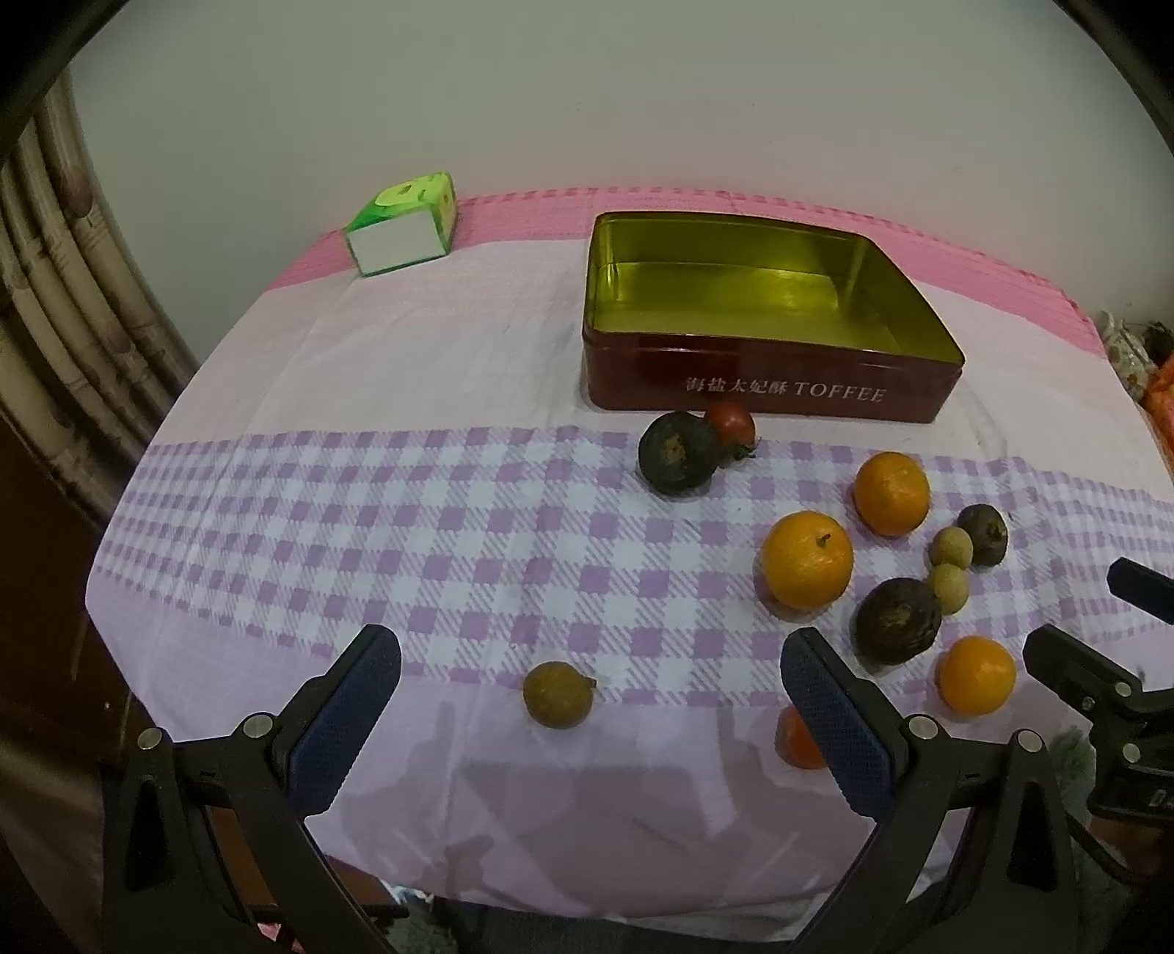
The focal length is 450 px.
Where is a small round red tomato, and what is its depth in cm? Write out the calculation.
Position in the image: (727, 419)
Edges: (718, 402), (750, 455)
Apparent span = √((750 − 718)² + (455 − 402)²) = 62 px
Actual span ≈ 3.1 cm
Depth = focal length × actual span ÷ apparent span = 450 × 3.1 ÷ 62 = 22.5 cm
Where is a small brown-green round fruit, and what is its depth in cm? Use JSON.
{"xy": [556, 693], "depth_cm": 15.1}
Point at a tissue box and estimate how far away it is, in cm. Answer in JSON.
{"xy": [405, 227], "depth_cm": 35.4}
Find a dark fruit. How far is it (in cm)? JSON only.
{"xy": [899, 617], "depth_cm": 14.8}
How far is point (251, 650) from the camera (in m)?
0.181
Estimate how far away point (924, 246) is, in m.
0.378
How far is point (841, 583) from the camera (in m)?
0.159
